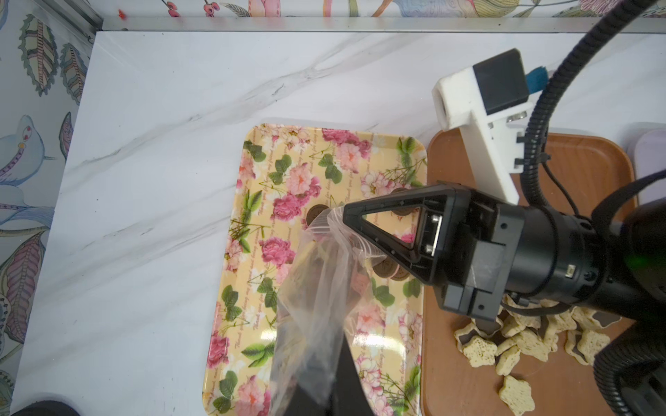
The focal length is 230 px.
distance from camera to the brown tray seen at [450, 360]? Tell me briefly. It's roughly 240 millimeters from the lens.
Next, the distance between the floral tray seen at [252, 201] and point [386, 167]. Tell me briefly. Just about 163 millimeters.
How much distance separates the camera from the floral tray seen at [252, 201]? Tell me briefly. Roughly 275 millimeters.
Compute the depth difference, point [87, 312] minus point [590, 273]. Tell me briefly. Around 129 millimeters, I think.
What distance is there between the brown tray seen at [450, 360] and point [329, 316]? Tell me briefly. 231 millimeters
